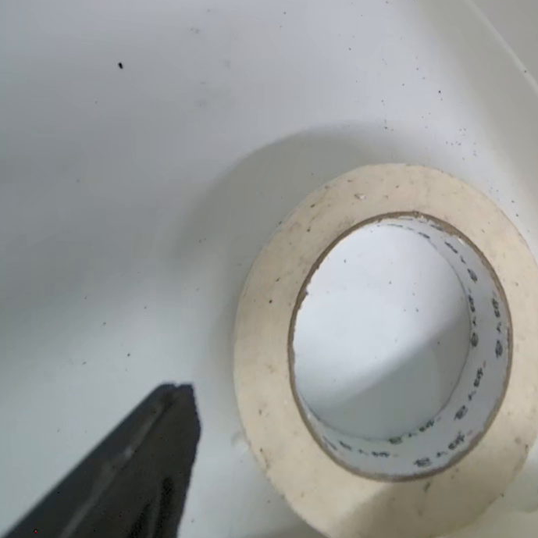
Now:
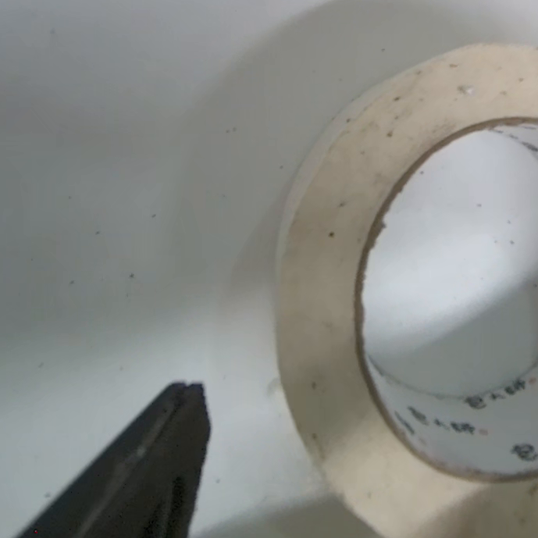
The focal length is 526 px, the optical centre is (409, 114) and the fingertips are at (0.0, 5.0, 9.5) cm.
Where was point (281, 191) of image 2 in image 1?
[239, 282]
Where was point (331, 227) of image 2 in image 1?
[270, 296]
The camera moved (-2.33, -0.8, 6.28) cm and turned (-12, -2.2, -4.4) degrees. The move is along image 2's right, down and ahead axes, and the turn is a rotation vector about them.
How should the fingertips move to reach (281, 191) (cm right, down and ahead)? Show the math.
In image 1: (239, 282)
Lens distortion: small, but non-square pixels can throw off triangulation
Depth by eye ≈ 14.2 cm
Right of the camera = (x - centre x) * depth / focal length = (281 - 409) * 14.2 / 526 = -3.5 cm
Down from the camera = (y - centre y) * depth / focal length = (191 - 114) * 14.2 / 526 = 2.1 cm
From the fingertips = (right, down, depth) - fingertips = (-3.5, 2.1, 14.2) - (0.0, 5.0, 9.5) = (-3.5, -2.9, 4.7) cm
Is that point where the fingertips would close? no
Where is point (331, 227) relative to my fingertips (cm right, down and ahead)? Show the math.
In image 1: (270, 296)
Lens distortion: small, but non-square pixels can throw off triangulation
Depth by eye ≈ 11.1 cm
Right of the camera ≈ -1.6 cm
Down from the camera ≈ 2.2 cm
From the fingertips = (right, down, depth) - fingertips = (-1.6, 2.2, 11.1) - (0.0, 5.0, 9.5) = (-1.6, -2.8, 1.6) cm
Is that point where the fingertips would close? no
